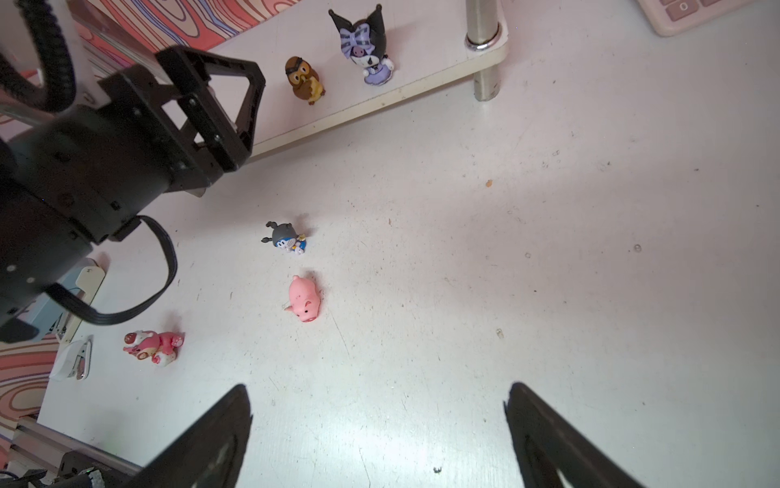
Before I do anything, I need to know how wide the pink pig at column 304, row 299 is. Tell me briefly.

The pink pig at column 304, row 299: about 35 mm.

